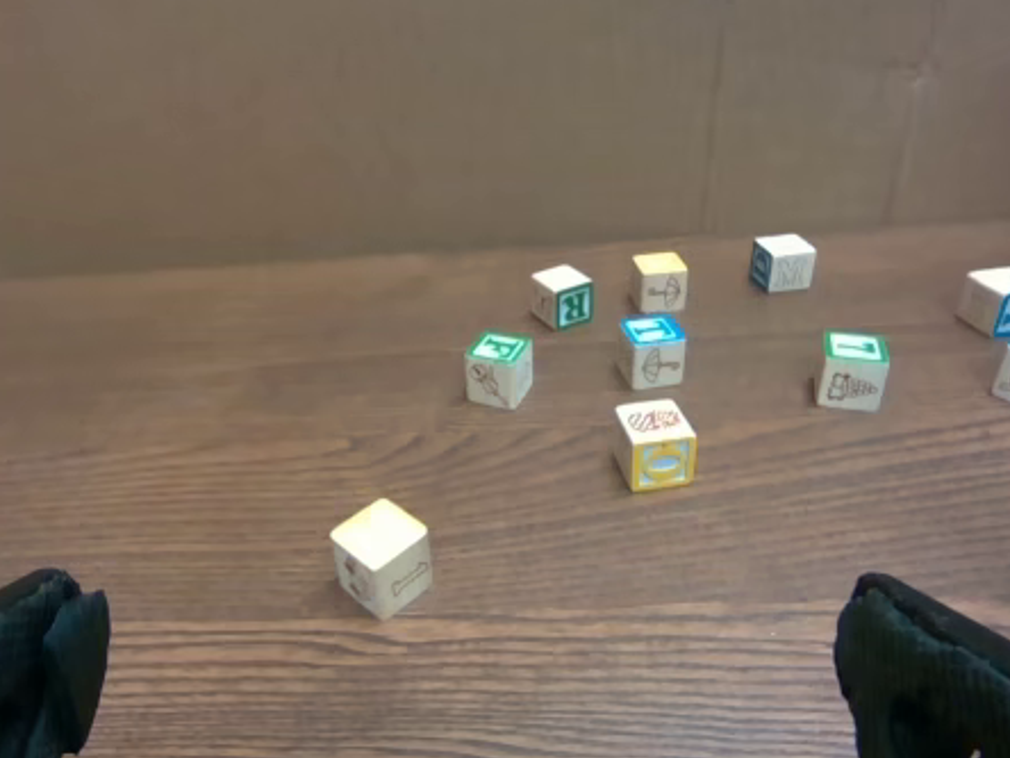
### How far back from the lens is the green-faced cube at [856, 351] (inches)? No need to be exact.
Around 15 inches.

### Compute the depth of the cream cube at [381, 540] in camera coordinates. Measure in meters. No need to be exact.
I'd estimate 0.30 meters.

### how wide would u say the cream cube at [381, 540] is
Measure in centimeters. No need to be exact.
Best guess: 4 centimeters.

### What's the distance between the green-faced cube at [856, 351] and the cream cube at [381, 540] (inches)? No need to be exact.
Just about 11 inches.

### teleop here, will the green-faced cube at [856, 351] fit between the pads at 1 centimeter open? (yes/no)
no

